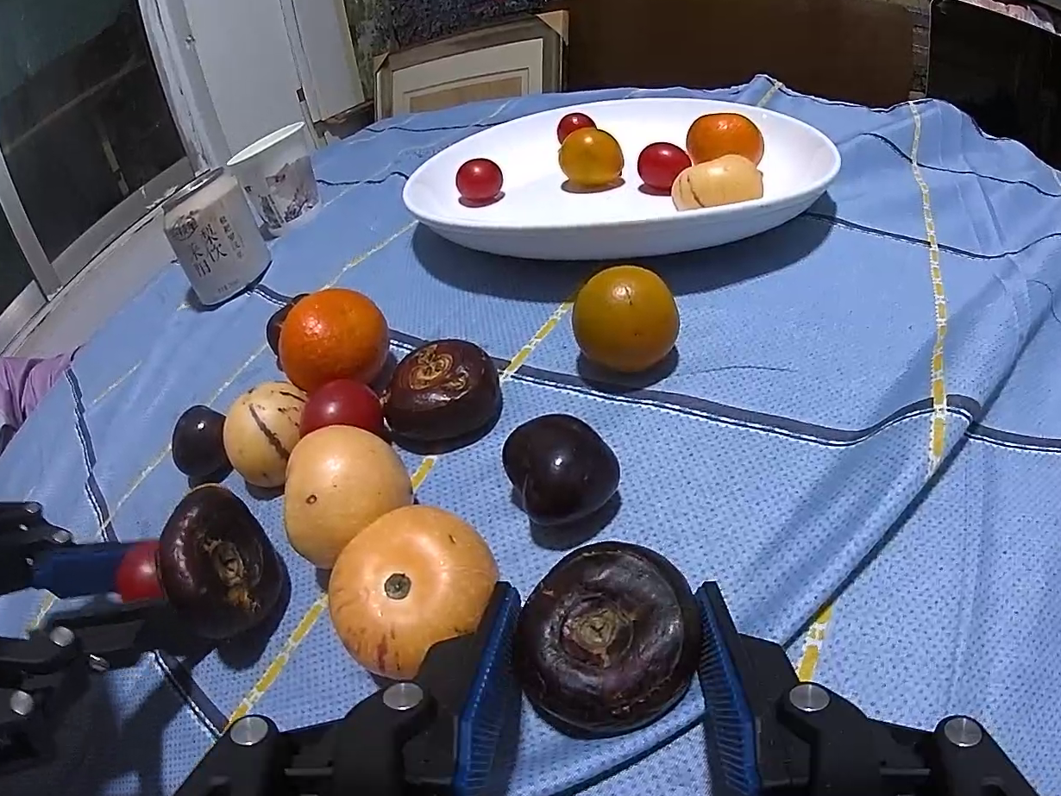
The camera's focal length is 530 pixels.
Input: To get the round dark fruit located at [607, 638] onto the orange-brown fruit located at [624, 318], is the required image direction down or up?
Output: Up.
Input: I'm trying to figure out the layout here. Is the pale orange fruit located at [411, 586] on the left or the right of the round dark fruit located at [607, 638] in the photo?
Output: Left.
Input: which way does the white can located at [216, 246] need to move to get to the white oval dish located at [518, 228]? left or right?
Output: Right.
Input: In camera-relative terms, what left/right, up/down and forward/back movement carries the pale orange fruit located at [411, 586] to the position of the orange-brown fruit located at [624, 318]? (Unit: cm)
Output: Right: 5.0 cm, then up: 7.5 cm, then forward: 5.7 cm.
